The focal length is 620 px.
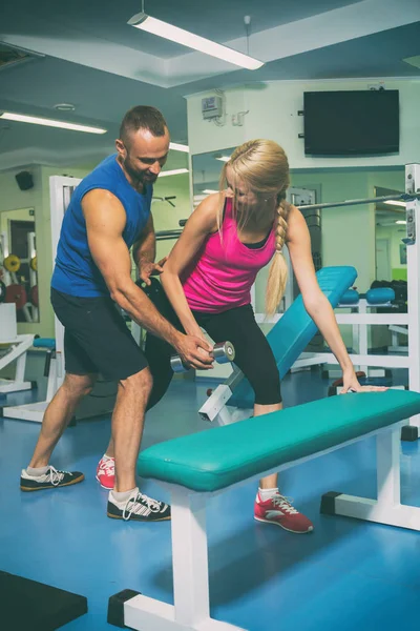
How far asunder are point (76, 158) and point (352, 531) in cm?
897

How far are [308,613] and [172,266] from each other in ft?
3.77

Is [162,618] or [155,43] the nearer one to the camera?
[162,618]

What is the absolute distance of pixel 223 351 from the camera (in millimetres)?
2014

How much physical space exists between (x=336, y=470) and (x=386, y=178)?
5997mm

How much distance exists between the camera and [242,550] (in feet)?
6.46

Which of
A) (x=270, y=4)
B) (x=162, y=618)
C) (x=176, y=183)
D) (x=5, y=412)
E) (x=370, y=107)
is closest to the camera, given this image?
(x=162, y=618)

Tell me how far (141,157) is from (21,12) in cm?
367

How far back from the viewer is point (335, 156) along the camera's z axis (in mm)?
6465

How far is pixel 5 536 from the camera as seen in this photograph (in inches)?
84.0

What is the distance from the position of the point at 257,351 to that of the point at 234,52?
3843 mm

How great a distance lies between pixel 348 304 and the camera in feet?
18.2

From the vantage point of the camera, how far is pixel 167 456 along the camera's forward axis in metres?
1.39

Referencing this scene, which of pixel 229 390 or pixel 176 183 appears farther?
pixel 176 183

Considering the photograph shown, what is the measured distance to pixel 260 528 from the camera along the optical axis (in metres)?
2.15

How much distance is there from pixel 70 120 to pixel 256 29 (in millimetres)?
3089

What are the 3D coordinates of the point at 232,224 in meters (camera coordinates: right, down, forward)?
(0.08, -0.31, 2.09)

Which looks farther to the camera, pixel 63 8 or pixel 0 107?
pixel 0 107

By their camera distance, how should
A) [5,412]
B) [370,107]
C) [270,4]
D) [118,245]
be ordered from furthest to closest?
[370,107], [270,4], [5,412], [118,245]

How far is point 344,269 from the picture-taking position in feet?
10.7

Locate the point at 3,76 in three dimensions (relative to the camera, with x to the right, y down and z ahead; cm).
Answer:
(-203, -235, 610)

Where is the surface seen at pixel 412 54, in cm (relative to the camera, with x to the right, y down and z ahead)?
(188, -243, 577)

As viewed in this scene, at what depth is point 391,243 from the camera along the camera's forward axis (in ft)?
49.9
